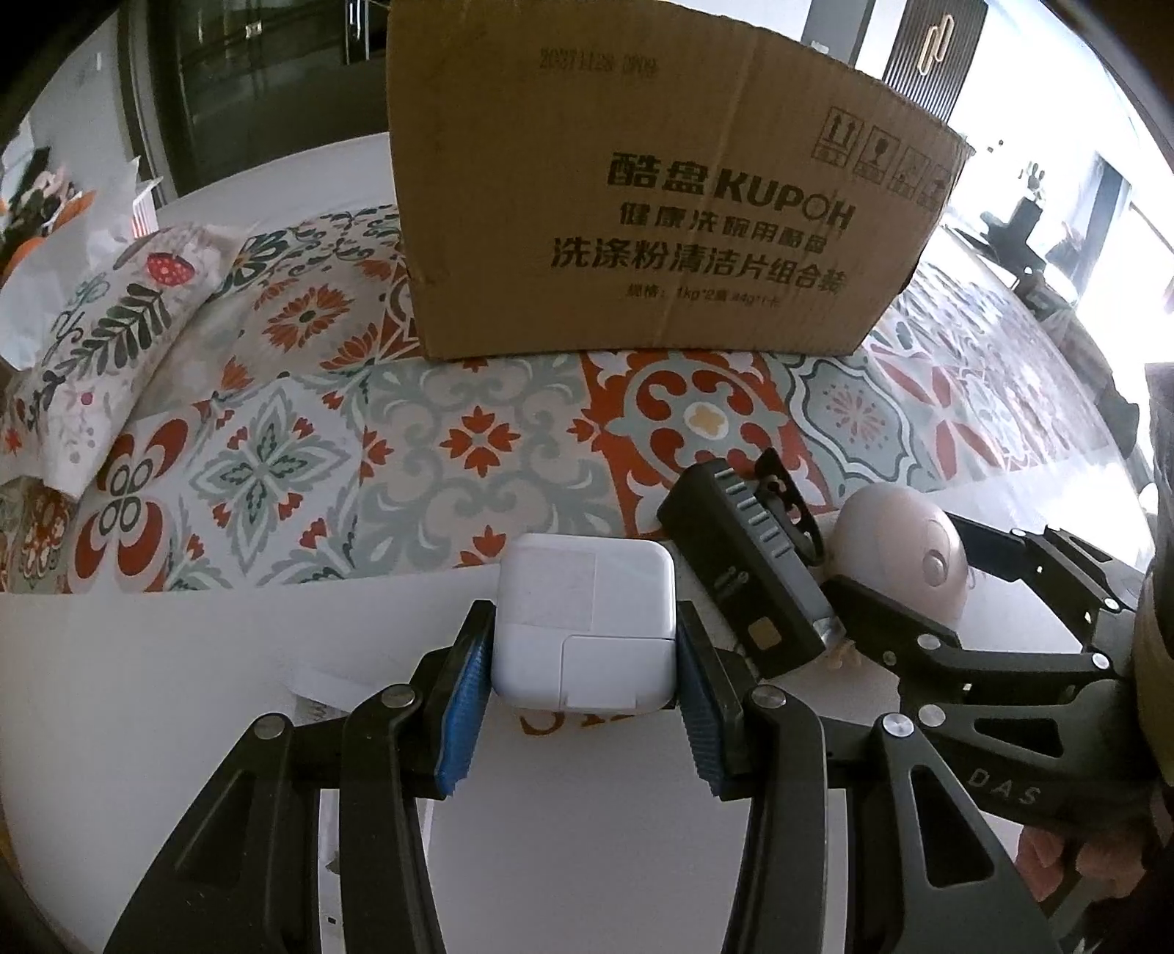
true width of the white charger block @ <585, 630> - 4.1 cm.
the cardboard box camera distance - 11.4 cm.
